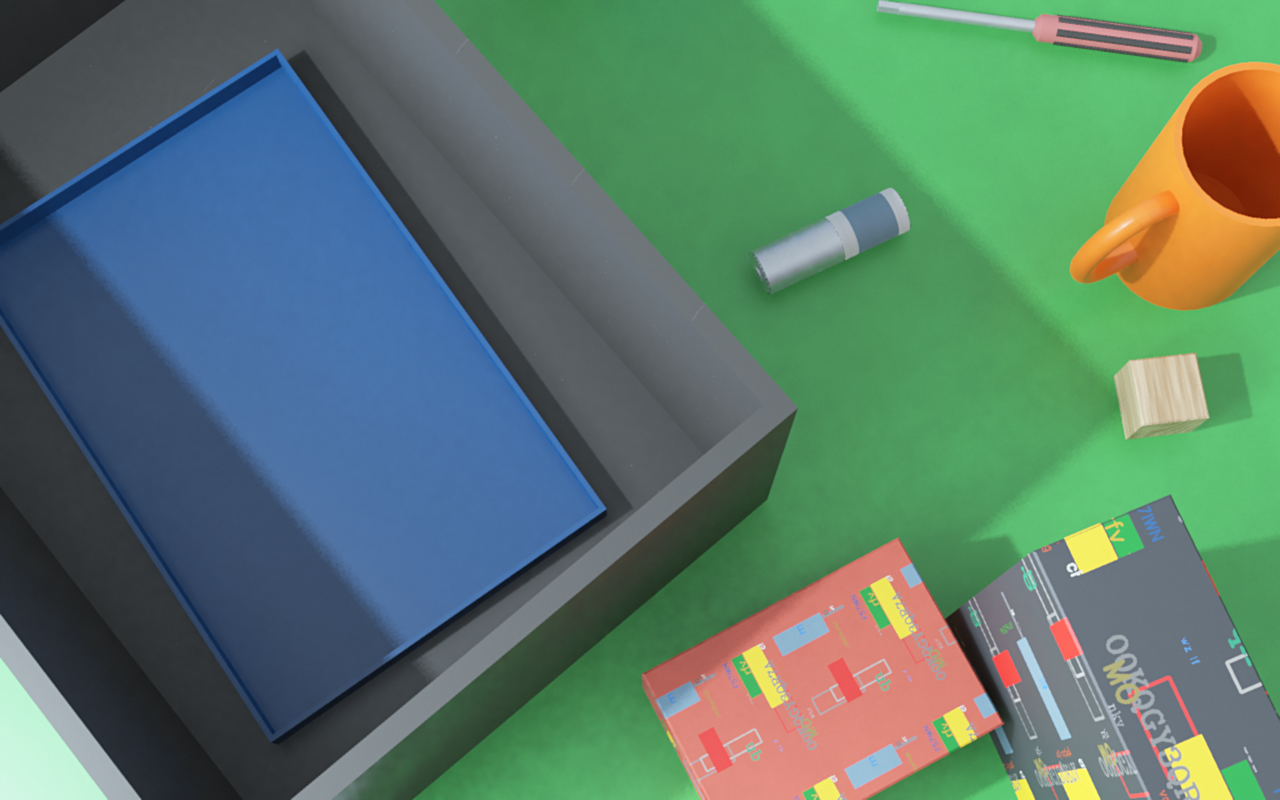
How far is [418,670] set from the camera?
0.77 m

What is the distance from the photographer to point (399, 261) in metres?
0.81

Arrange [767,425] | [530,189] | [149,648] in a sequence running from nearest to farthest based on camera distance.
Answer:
[767,425] → [530,189] → [149,648]

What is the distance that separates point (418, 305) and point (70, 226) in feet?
0.53

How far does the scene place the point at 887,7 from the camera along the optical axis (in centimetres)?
83.3

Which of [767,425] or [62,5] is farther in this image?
[62,5]

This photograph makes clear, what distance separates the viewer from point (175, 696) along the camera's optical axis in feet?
2.51

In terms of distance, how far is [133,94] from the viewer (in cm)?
83.1

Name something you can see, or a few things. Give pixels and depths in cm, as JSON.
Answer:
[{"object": "tray", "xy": [282, 395], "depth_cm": 79.4}, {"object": "box", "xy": [824, 690], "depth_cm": 70.4}]

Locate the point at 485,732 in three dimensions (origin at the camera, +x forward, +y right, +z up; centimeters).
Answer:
(74.7, -6.4, -13.7)

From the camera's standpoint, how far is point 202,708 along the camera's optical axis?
76.4 cm

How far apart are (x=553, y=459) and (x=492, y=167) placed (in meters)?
0.13

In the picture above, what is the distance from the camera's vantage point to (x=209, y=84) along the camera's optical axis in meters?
0.83

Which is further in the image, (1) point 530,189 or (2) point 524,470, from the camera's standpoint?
(2) point 524,470

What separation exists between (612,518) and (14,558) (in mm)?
245

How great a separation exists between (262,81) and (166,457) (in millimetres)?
179

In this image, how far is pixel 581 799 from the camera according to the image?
0.76 metres

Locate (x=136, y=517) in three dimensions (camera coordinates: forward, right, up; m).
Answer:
(0.781, -0.218, -0.051)
